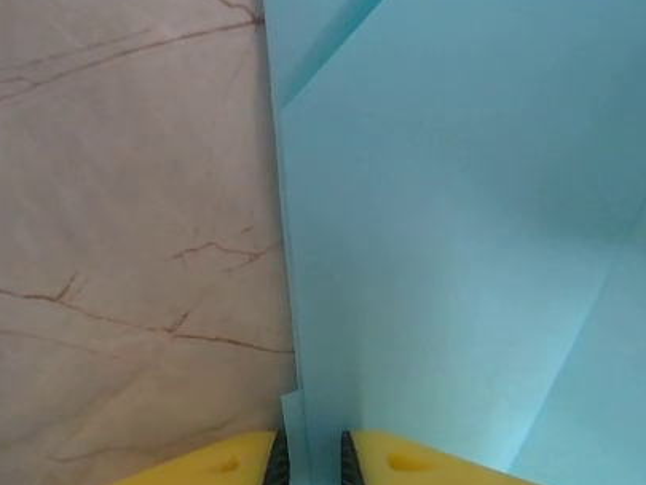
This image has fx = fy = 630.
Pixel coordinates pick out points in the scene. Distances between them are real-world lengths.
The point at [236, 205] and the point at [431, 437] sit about 0.053 m from each other.
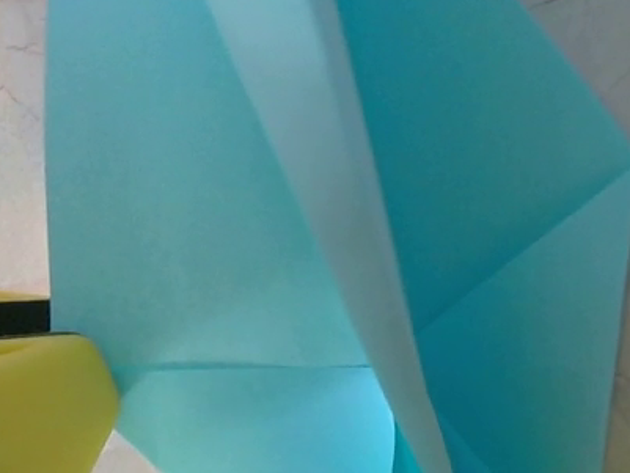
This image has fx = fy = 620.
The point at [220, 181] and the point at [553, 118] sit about 0.056 m from each other.
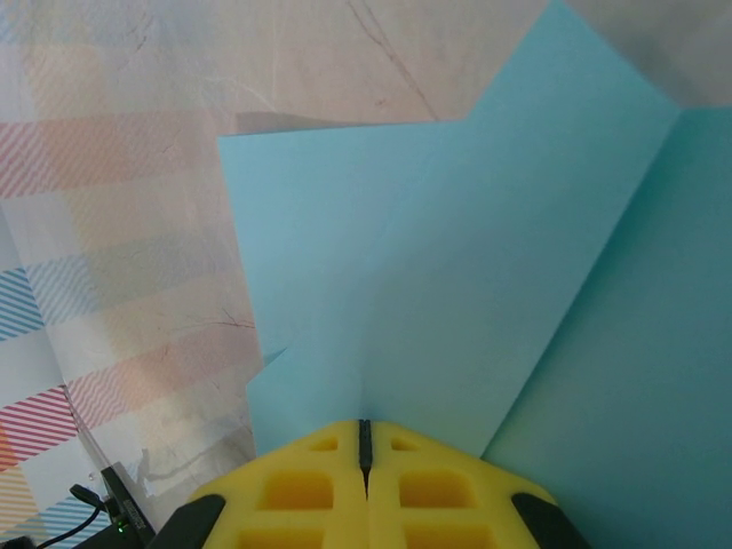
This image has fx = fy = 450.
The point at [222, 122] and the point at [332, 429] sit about 0.071 m from each other.
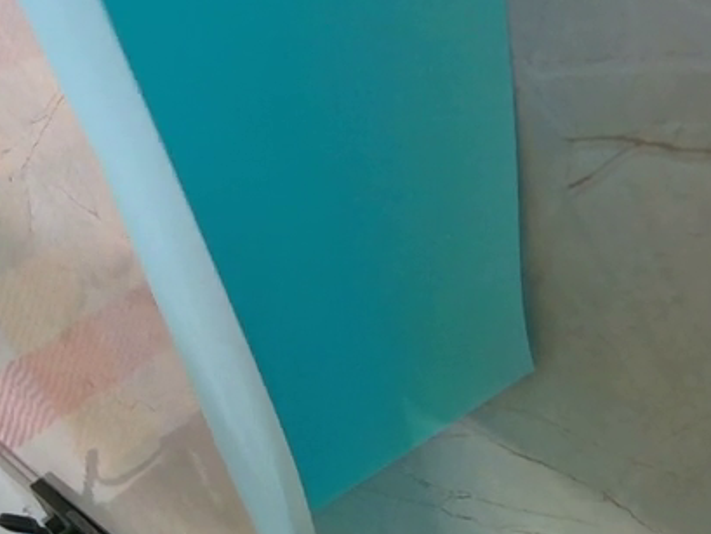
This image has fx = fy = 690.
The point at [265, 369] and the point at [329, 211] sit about 0.019 m from each other.
